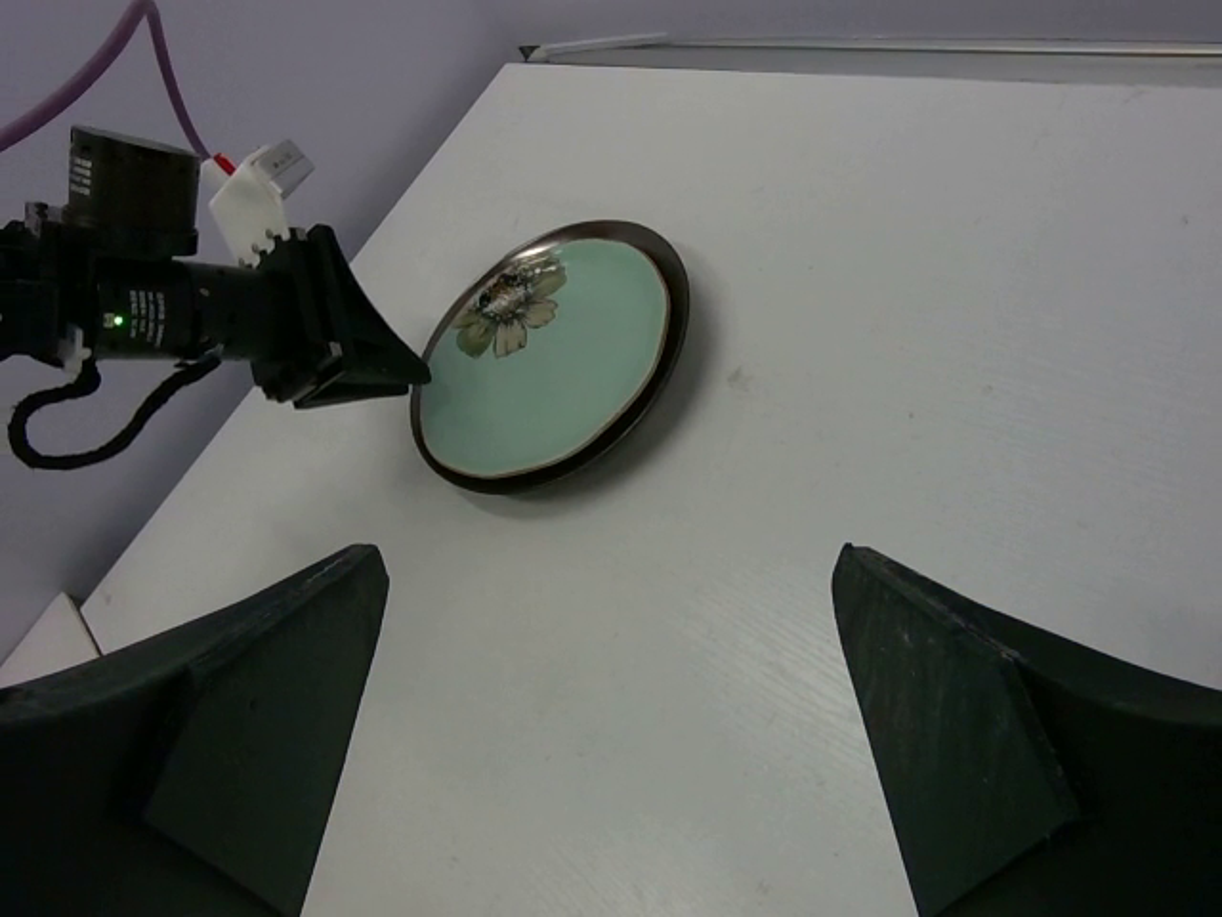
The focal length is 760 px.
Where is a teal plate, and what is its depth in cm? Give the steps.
Location: (554, 354)
Opposite edges: (437, 471), (665, 243)
Apparent span = √((665 − 437)² + (471 − 243)²) = 322 px
Physical span ≈ 21.9 cm
Depth = focal length × physical span ÷ apparent span = 760 × 21.9 ÷ 322 = 51.7 cm
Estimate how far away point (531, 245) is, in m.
0.58
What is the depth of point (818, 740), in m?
0.34
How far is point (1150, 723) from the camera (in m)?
0.06
